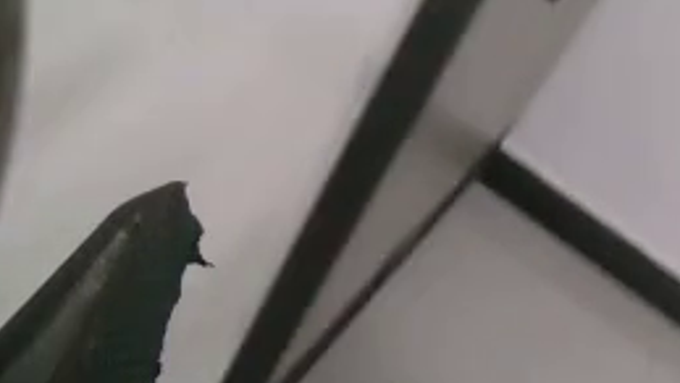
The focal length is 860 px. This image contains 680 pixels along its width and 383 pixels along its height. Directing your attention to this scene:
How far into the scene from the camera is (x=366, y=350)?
1.050m

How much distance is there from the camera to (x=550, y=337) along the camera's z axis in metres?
1.139

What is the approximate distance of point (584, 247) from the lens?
1223 mm

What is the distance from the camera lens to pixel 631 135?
114.4cm

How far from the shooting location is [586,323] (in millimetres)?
1168
